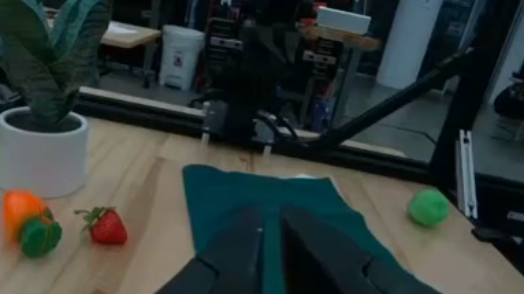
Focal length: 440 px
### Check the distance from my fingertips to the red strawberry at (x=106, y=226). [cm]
33.6

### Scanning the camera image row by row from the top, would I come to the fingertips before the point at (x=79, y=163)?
no

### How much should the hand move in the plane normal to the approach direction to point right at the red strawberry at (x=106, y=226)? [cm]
left by 12.9; down by 15.3

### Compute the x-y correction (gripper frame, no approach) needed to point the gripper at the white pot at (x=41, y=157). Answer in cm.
left by 21.0; down by 10.9

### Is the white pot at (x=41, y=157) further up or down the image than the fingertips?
up

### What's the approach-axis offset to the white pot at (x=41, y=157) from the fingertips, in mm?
335

